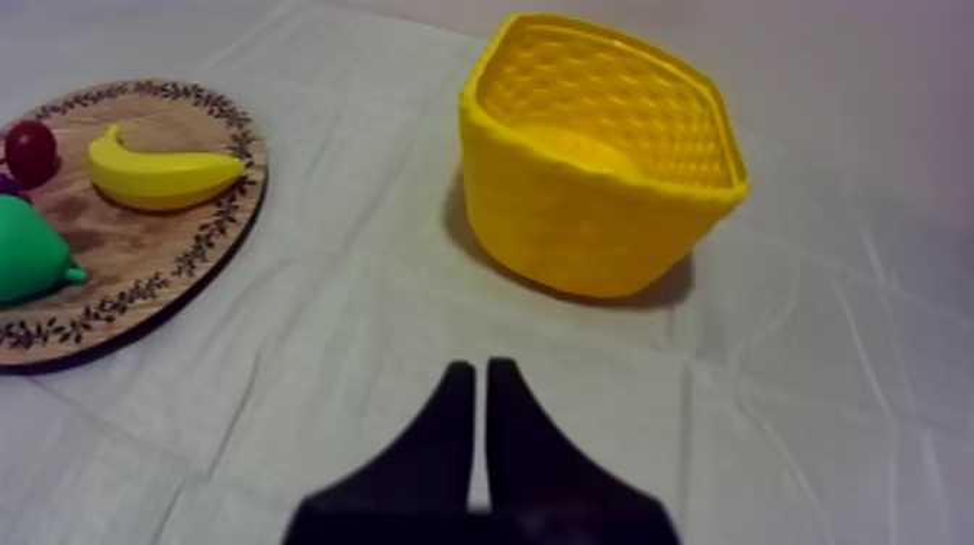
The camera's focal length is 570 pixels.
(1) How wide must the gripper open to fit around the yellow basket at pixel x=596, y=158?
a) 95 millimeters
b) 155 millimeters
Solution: b
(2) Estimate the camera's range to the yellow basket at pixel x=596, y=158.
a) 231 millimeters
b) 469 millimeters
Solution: b
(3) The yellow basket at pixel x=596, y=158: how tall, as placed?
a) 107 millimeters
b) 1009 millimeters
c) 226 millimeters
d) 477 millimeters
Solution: a
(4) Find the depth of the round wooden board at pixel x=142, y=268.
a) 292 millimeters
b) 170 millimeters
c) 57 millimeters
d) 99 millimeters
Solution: a
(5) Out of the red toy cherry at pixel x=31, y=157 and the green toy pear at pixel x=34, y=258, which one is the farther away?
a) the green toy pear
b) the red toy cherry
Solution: b
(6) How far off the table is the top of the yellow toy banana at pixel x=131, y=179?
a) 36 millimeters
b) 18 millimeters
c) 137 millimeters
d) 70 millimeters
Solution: a
